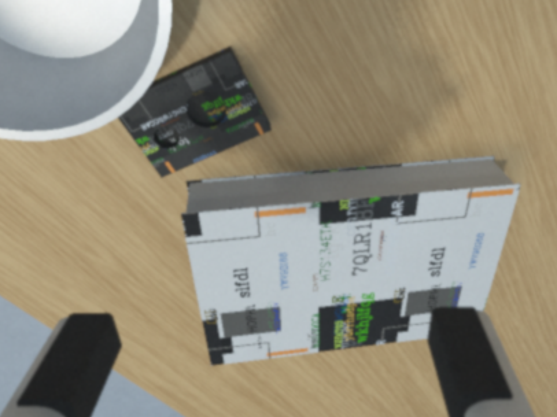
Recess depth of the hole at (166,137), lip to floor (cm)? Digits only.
0.7
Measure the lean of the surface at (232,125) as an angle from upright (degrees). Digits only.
90
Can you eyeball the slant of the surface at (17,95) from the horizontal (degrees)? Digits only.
74
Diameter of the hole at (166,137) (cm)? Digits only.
1.3
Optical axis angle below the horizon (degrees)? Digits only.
53
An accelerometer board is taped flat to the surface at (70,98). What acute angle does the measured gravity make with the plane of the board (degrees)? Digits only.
15
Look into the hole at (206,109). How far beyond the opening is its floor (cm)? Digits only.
0.5
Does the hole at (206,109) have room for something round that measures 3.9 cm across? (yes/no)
No
